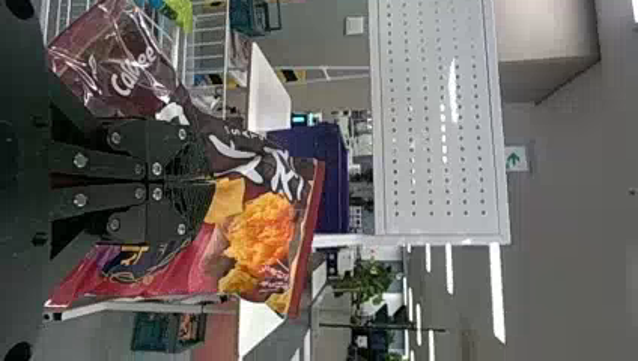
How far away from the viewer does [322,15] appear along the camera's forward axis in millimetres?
2219

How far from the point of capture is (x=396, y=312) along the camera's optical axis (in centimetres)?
564.3

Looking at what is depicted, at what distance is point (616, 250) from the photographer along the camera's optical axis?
5.519ft

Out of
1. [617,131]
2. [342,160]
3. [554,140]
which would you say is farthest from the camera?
[554,140]

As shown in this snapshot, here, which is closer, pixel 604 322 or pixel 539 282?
pixel 604 322

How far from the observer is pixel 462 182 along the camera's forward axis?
1.406 ft

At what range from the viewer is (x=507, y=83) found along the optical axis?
2172 mm

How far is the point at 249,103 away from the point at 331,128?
0.34 meters

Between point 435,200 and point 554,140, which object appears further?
point 554,140

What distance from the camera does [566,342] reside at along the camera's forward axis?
2.03 m

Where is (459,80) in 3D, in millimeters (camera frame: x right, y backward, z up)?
(194, -456, 141)

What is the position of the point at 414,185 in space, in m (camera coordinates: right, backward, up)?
(0.127, -0.443, -0.007)

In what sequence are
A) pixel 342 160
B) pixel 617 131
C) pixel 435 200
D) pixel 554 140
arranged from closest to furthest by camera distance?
pixel 435 200, pixel 342 160, pixel 617 131, pixel 554 140

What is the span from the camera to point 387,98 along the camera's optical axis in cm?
48.4

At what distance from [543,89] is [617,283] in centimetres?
129.8

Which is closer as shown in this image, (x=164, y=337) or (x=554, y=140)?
(x=164, y=337)

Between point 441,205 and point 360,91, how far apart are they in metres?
2.04

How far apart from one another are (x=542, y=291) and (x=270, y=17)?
2.64 meters

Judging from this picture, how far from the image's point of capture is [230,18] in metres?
1.79

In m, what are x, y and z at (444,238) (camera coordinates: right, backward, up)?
(0.156, -0.412, -0.073)

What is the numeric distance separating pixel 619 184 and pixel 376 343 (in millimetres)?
5076

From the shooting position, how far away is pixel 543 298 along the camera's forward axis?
2278mm

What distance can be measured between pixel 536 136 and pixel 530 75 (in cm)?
57.6
